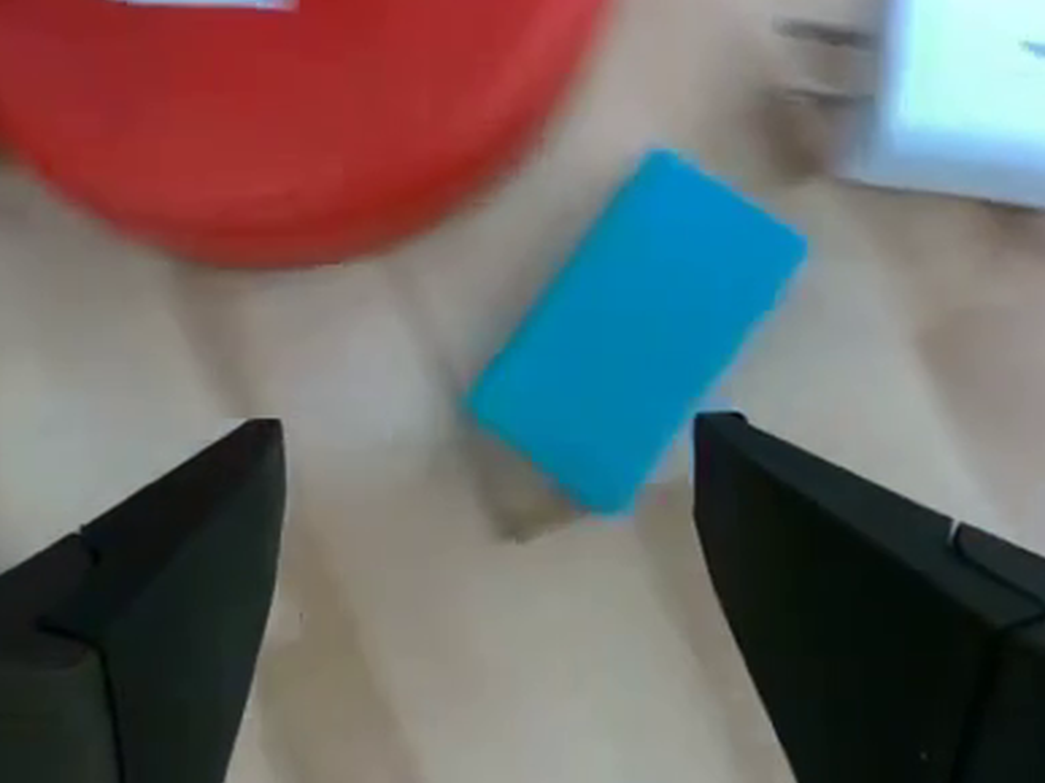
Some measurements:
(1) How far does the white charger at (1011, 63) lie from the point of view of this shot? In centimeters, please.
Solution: 15.8cm
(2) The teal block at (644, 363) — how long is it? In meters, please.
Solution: 0.064m
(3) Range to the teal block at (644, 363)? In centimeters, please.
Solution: 16.9cm
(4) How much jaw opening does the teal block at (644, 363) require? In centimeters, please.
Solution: 3.6cm
